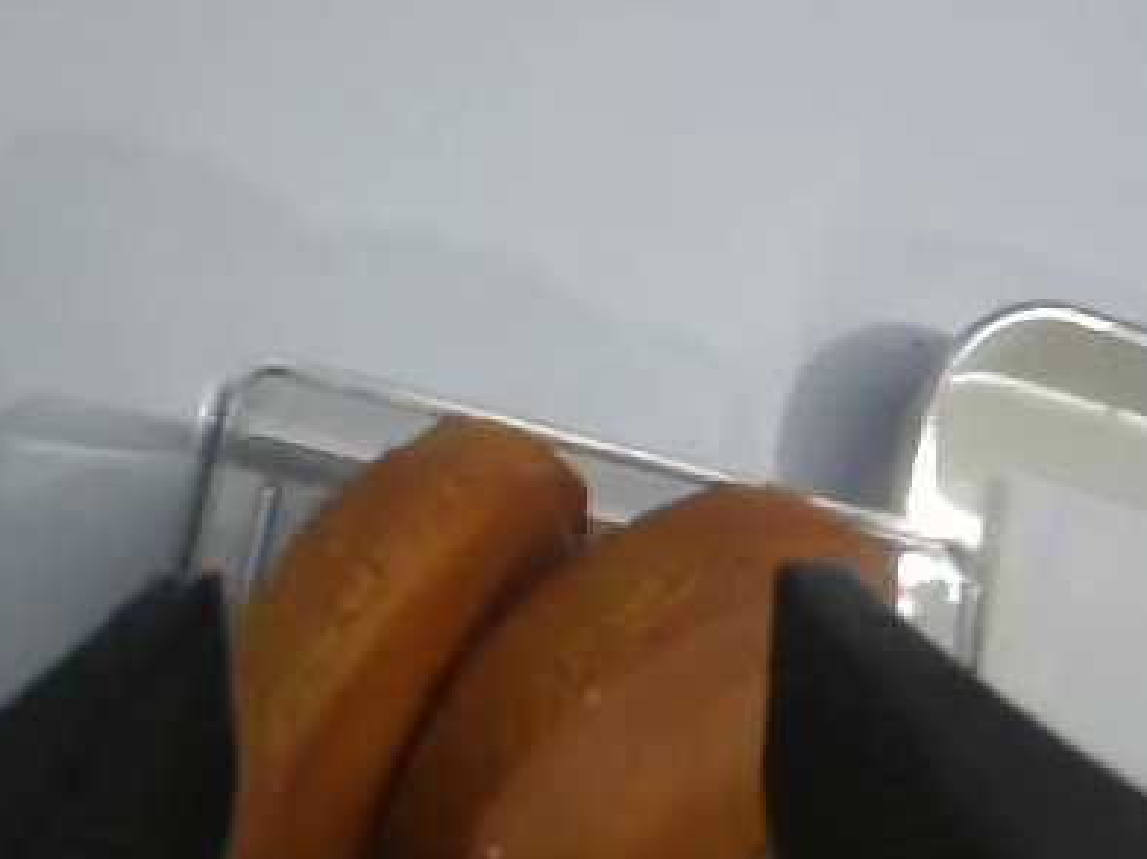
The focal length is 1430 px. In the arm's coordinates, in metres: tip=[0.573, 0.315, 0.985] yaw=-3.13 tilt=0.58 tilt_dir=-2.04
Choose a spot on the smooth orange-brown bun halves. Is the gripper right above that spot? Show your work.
Smooth orange-brown bun halves: pixel (511, 743)
Where the gripper would land: (351, 683)
Error right in the picture ≈ 0.026 m
Error up in the picture ≈ -0.009 m
Picture right, in the arm's axes = (cos(yaw), sin(yaw)) = (cos(-3.13), sin(-3.13)) = (-1.000, -0.012)
Picture up, in the arm's axes = (-sin(yaw), cos(yaw)) = (0.012, -1.000)
Move = error right × picture right + error up × picture up = 0.026 × (-1.000, -0.012) + (-0.009) × (0.012, -1.000) = (-0.026, 0.009) m
Goal = tip + move = (0.573, 0.315) + (-0.026, 0.009) = (0.547, 0.324) m
Distance to move = √((-0.026)² + 0.009²) = 0.028 m
Lined up (within 0.02 m)? 0.028 ≥ 0.02, so no
